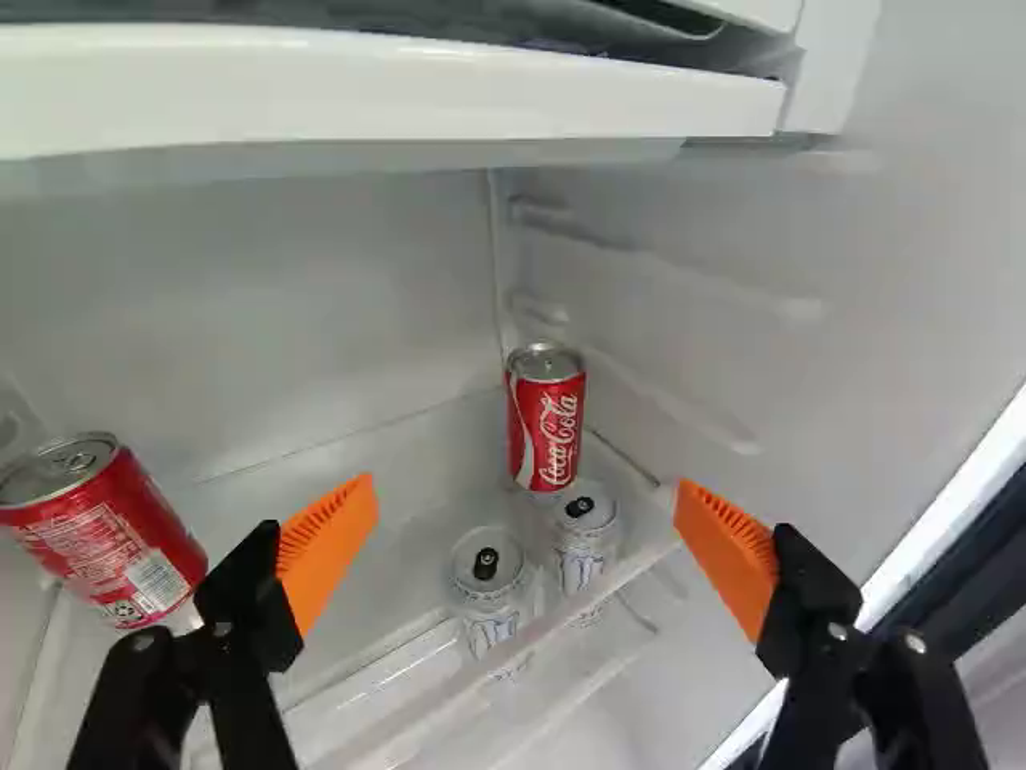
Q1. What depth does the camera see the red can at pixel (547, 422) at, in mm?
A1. 260mm

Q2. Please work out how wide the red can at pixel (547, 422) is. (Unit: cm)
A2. 5.3cm

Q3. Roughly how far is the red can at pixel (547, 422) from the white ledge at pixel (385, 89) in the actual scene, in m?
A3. 0.208m

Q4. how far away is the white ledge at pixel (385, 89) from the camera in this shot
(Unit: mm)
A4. 69mm

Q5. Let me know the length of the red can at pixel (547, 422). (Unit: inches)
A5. 4.4in

